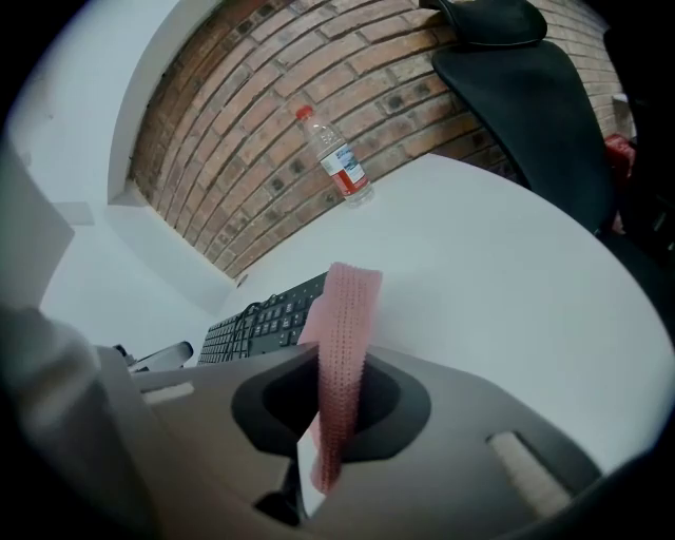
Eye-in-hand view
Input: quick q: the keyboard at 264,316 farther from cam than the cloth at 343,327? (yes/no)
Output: Yes
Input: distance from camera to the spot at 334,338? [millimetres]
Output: 78 millimetres
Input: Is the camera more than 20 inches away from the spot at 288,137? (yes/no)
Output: No
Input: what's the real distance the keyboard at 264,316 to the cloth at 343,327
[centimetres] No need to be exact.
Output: 18 centimetres
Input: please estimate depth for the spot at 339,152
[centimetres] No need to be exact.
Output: 26 centimetres
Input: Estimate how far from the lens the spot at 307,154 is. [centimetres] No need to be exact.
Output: 35 centimetres
